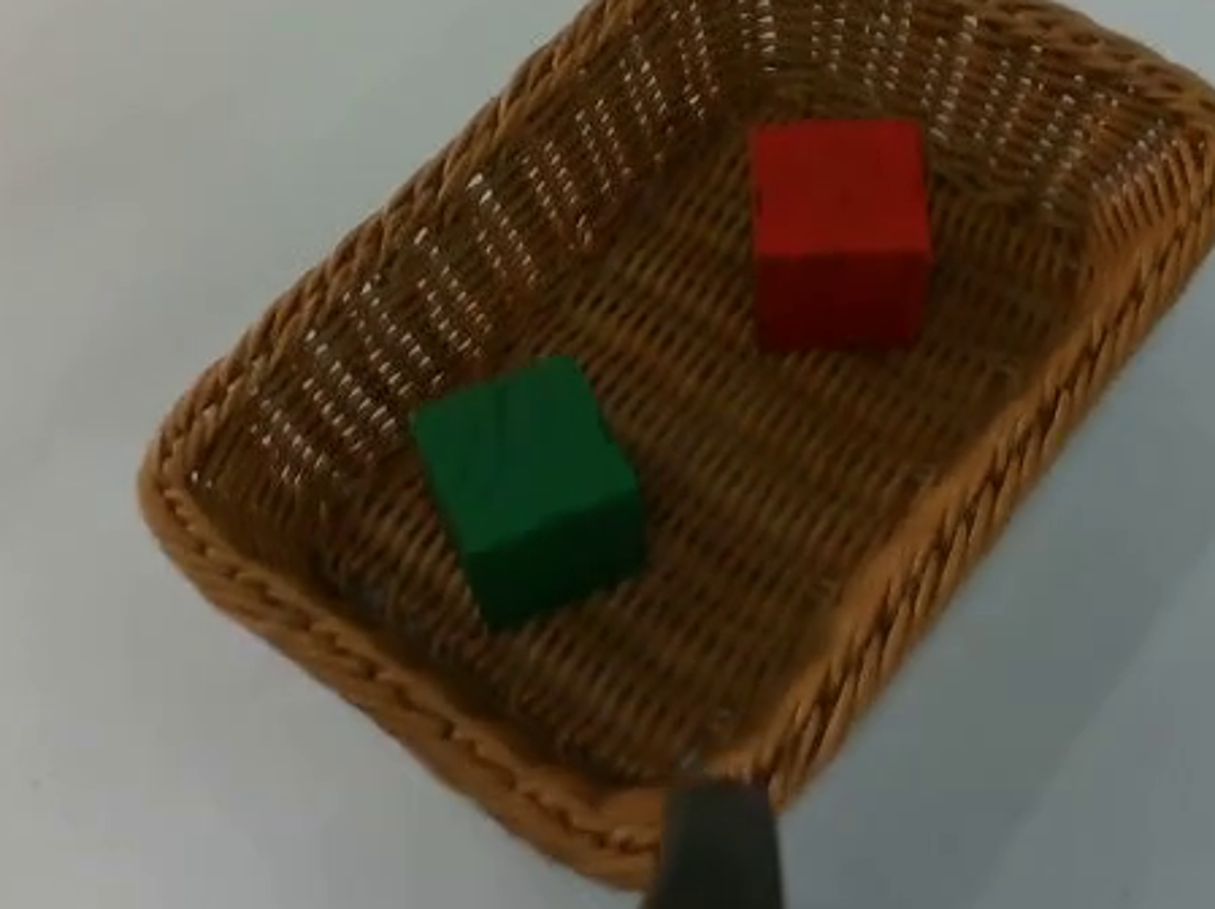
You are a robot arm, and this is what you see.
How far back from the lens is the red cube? 466 mm
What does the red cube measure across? 48 mm
